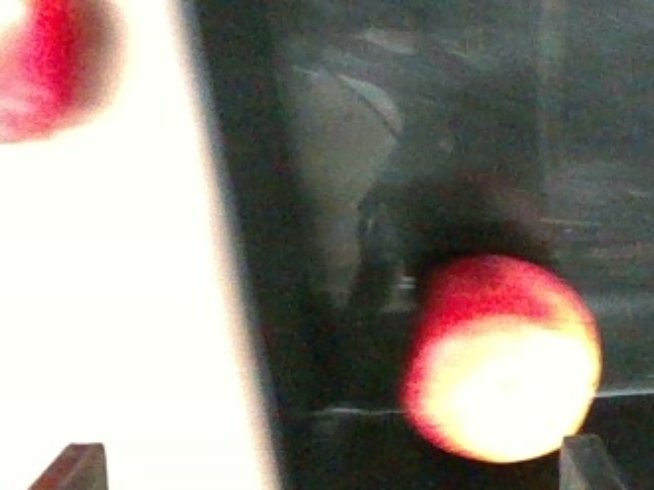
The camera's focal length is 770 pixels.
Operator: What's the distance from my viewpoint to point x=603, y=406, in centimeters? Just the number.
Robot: 34.3
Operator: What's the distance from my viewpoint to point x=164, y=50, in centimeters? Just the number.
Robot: 29.0
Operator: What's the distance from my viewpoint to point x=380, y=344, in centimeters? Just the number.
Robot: 34.4
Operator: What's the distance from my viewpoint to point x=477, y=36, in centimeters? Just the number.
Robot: 27.7
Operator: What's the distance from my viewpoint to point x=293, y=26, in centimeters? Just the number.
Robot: 28.2
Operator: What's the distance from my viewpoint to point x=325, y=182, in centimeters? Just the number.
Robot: 31.1
